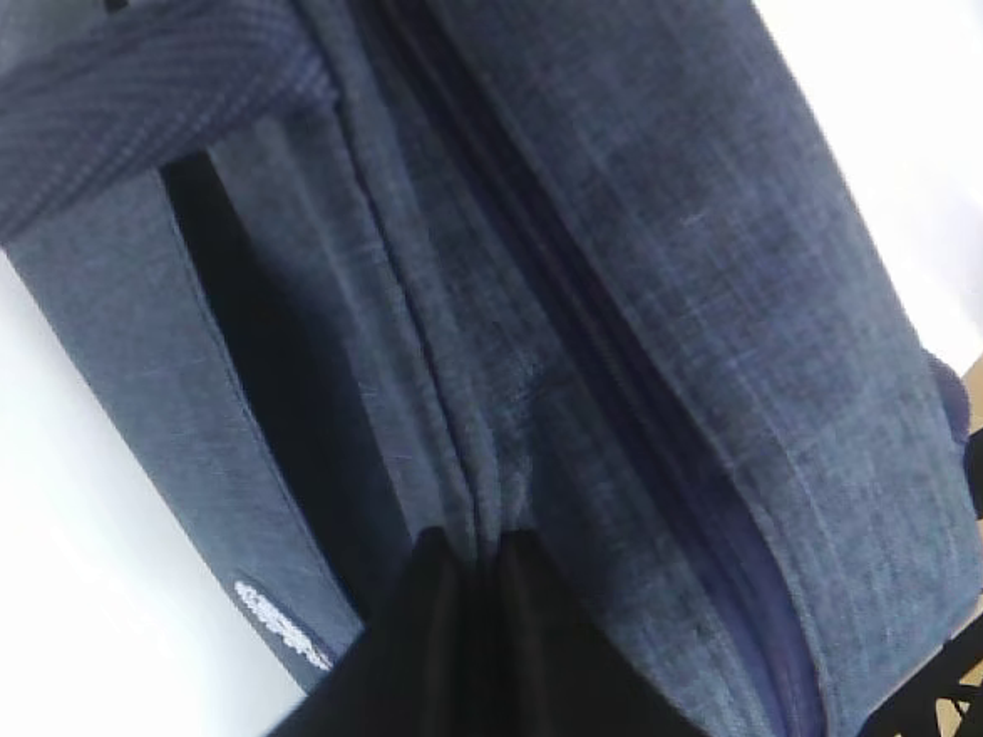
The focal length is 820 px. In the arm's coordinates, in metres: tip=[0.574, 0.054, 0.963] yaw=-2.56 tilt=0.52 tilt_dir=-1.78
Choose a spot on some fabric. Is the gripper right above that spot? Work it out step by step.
Fabric: at (730, 302)
Where the gripper would land: (294, 466)
Gap right in the picture ≈ 0.028 m
Gap up in the picture ≈ 0.041 m
Picture right, in the arm's axes = (cos(yaw), sin(yaw)) = (cos(-2.56), sin(-2.56)) = (-0.836, -0.549)
Picture up, in the arm's axes = (-sin(yaw), cos(yaw)) = (0.549, -0.836)
Move = gap right × picture right + gap up × picture up = 0.028 × (-0.836, -0.549) + 0.041 × (0.549, -0.836) = (-0.001, -0.050) m
New position = tip + move = (0.574, 0.054) + (-0.001, -0.050) = (0.573, 0.004) m
Length of the move = √((-0.001)² + (-0.050)²) = 0.050 m
Lined up (within 0.02 m)? 0.050 ≥ 0.02, so no
